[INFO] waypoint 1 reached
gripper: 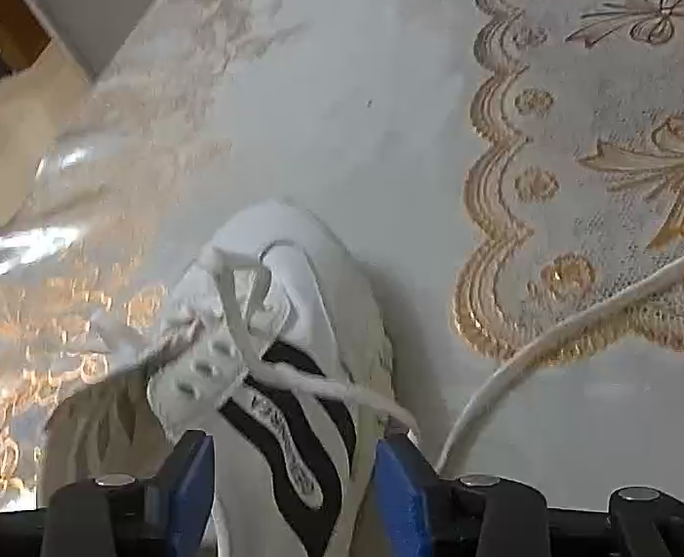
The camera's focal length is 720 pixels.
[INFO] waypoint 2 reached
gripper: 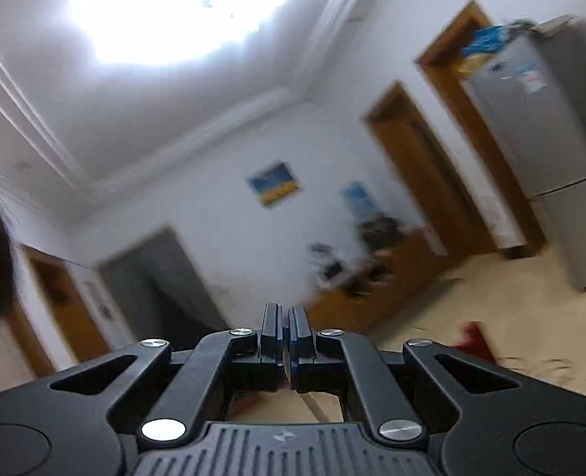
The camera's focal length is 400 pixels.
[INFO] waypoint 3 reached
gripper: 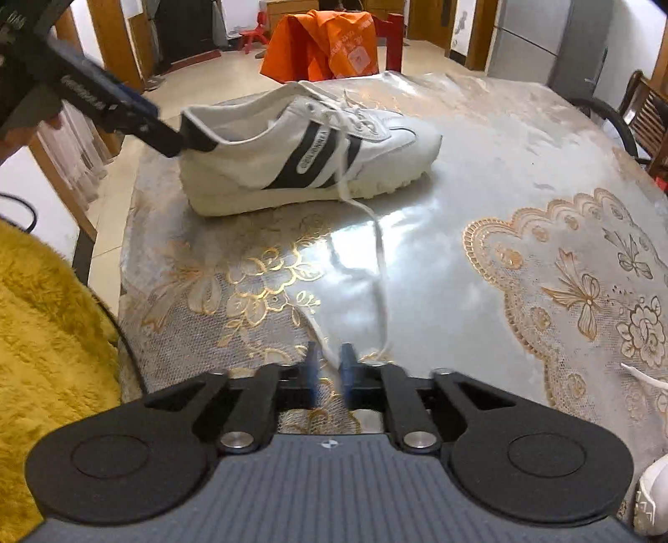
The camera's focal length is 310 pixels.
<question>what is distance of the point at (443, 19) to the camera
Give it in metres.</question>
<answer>Approximately 2.491 meters.</answer>
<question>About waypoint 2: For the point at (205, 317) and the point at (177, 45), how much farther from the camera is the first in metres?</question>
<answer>Roughly 1.128 meters.</answer>
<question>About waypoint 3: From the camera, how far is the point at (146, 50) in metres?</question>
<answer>It's 2.245 meters away.</answer>
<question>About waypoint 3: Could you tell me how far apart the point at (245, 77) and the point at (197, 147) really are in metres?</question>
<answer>2.655 meters</answer>
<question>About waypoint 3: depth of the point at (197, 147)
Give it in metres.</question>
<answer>0.193 meters or so.</answer>
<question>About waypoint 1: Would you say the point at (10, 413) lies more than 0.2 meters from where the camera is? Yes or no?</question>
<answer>Yes</answer>
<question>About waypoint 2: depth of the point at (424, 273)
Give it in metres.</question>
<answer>About 3.896 meters.</answer>
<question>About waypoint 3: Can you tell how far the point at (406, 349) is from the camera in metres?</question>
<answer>It's roughly 0.196 meters from the lens.</answer>
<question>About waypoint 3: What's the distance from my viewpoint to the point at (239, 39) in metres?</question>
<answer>2.723 meters or so.</answer>
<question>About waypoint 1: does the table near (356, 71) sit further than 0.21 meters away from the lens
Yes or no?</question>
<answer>Yes</answer>
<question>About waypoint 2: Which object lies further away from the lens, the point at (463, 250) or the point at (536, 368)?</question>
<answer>The more distant is the point at (463, 250).</answer>
